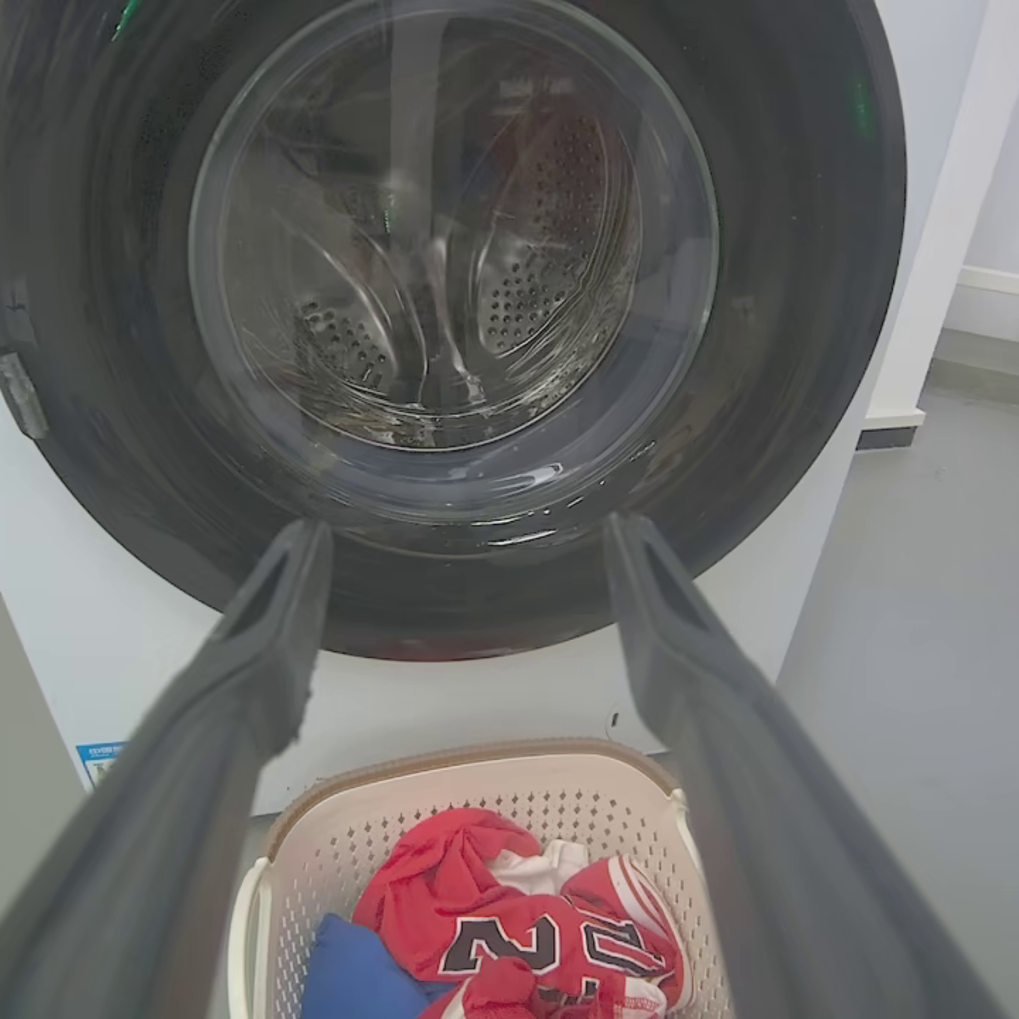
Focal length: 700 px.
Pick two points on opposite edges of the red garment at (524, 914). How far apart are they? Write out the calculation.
Physical span ≈ 22.8 cm
Edge pixels: (354, 914), (668, 914)
Span in pixels = 668 - 354 = 314 px
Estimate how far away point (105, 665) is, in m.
0.492
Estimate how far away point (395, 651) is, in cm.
48.1
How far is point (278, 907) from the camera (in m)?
0.451
